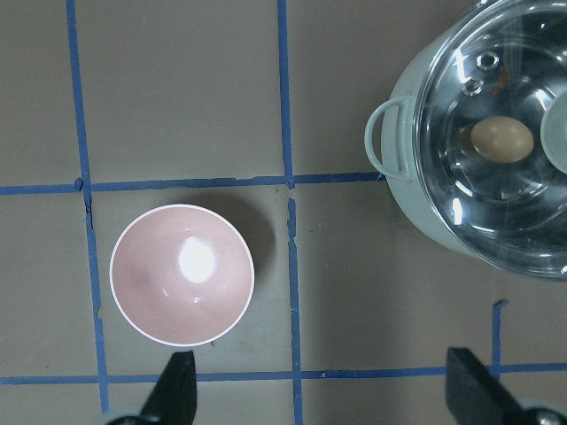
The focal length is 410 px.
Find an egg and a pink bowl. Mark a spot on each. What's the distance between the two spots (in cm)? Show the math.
Egg: at (502, 141), depth ~ 38.1 cm
Pink bowl: at (182, 267), depth ~ 47.9 cm
Gap in the image plane ~ 34.7 cm
Depth gap = 47.9 - 38.1 = 9.8 cm
Straight-line distance = sqrt(gap in the image plane**2 + depth gap**2) = sqrt(34.7**2 + 9.8**2) = 36.1 cm
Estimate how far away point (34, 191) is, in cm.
48.2
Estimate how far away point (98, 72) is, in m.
0.467
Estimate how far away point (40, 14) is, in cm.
46.1
